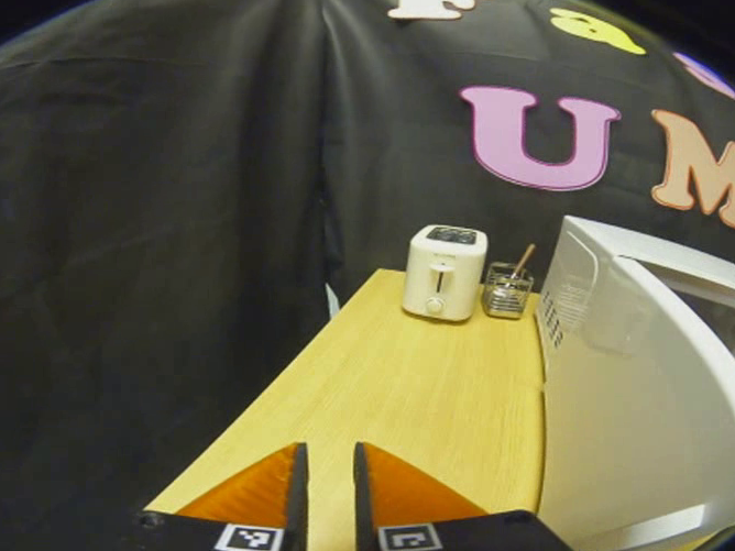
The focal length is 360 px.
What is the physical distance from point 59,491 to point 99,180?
1.808 ft

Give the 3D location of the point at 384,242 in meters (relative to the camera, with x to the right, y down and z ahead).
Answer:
(0.040, -0.087, 0.806)

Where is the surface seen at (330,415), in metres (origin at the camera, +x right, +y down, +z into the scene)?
(-0.039, 0.174, 0.357)

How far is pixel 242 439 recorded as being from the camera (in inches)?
11.86

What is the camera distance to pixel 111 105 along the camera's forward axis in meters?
0.345

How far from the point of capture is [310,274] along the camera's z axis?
0.822 meters

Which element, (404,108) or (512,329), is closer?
(512,329)

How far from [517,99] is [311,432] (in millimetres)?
766

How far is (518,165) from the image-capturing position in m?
0.655

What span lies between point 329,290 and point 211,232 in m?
0.413

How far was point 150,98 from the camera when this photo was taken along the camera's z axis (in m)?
0.397

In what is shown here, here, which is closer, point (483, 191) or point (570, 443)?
point (570, 443)

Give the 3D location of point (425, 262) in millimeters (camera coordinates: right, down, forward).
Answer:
(91, -25, 551)

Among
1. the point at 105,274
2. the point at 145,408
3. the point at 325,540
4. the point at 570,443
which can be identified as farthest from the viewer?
the point at 145,408

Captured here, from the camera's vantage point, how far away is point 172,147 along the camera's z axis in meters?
0.454

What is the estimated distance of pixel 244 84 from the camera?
532 mm

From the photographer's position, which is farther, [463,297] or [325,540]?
[463,297]

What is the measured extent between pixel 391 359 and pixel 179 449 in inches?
18.32

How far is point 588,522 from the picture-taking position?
14.9 centimetres

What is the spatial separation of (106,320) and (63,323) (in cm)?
7.0

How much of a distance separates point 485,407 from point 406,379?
0.112m

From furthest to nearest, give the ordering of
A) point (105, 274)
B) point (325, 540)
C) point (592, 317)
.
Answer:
point (105, 274) → point (592, 317) → point (325, 540)

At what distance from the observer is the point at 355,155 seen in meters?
0.732
